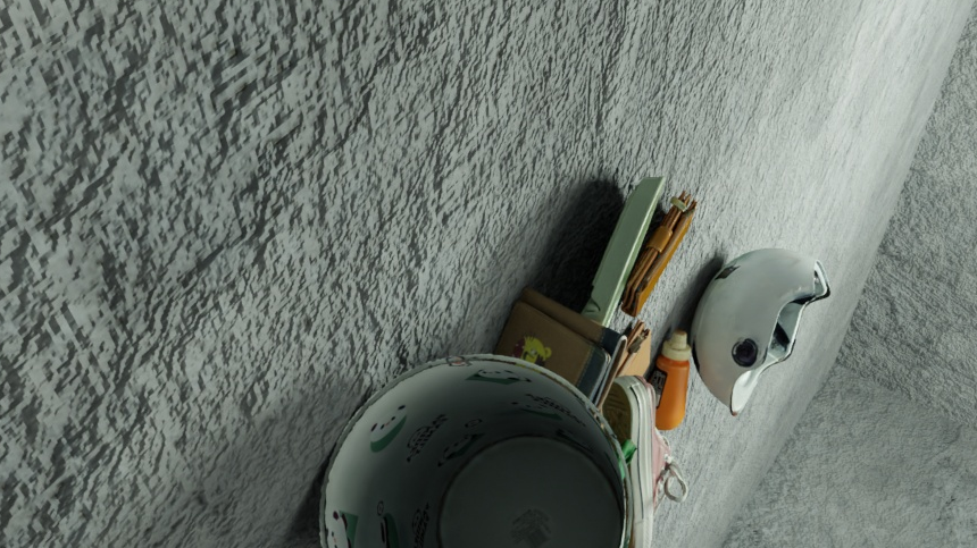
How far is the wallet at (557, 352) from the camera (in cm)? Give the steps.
Edge pixels: (507, 318), (610, 370)
True size ≈ 10.3 cm
Size in pixels = √((610 - 507)² + (370 - 318)²) = 115 px
Focal length ≈ 1040 px
Depth = focal length × true size / size in pixels = 1040 × 10.3 / 115 = 93.1 cm
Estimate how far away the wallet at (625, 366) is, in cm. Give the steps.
Edge pixels: (640, 320), (606, 418)
True size ≈ 13.1 cm
Size in pixels = √((640 - 606)² + (418 - 320)²) = 104 px
Depth = focal length × true size / size in pixels = 1040 × 13.1 / 104 = 131.0 cm
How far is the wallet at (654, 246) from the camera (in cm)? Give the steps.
Edge pixels: (691, 195), (623, 312)
True size ≈ 15.3 cm
Size in pixels = √((691 - 623)² + (312 - 195)²) = 135 px
Depth = focal length × true size / size in pixels = 1040 × 15.3 / 135 = 117.9 cm
